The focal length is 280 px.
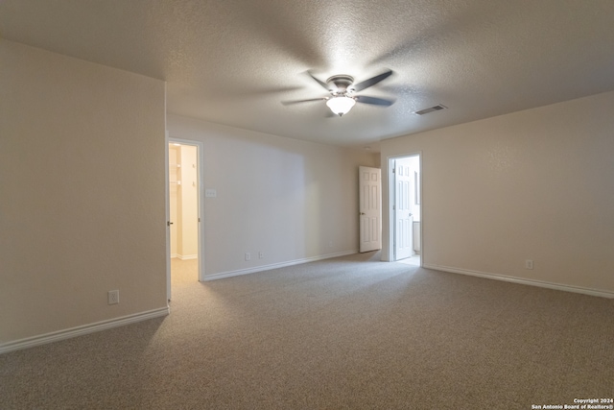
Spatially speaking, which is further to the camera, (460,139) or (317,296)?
(460,139)

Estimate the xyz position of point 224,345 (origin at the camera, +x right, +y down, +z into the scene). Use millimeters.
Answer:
(-703, 1186, 2363)

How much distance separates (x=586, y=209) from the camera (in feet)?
11.4

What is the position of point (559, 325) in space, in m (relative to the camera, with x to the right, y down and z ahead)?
(2.39, 1.14, 2.64)

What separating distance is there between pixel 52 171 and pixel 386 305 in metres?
3.53

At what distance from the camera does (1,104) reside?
223 cm

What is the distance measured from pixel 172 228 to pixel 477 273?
20.7ft

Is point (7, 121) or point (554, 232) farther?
point (554, 232)

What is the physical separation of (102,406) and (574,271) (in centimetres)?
503

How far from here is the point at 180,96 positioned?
3.35 metres

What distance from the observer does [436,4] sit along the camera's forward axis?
1.85 metres

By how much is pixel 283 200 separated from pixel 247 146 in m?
1.19

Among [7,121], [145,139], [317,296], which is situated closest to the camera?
[7,121]

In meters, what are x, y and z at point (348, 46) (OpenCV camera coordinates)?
(0.35, -1.31, 2.32)

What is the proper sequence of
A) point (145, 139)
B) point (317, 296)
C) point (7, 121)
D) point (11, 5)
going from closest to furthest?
point (11, 5), point (7, 121), point (145, 139), point (317, 296)

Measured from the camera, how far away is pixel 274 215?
515 cm

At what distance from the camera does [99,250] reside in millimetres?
2631

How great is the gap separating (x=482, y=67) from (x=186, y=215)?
5.80 metres

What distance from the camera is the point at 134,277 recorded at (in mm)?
2812

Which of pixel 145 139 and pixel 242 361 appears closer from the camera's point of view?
pixel 242 361

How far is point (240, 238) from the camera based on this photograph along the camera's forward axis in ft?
15.4

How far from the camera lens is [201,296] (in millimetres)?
3631

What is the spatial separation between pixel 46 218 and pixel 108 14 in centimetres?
173
